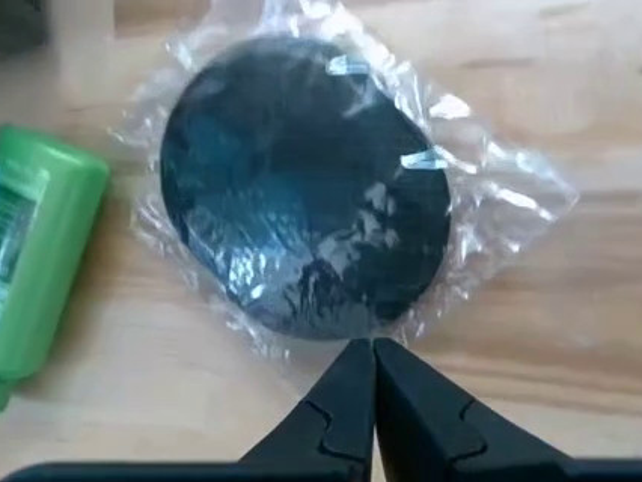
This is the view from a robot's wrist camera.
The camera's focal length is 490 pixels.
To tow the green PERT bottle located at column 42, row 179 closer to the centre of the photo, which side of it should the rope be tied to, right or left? right
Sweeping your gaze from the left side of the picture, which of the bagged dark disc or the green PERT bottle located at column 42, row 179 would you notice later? the bagged dark disc
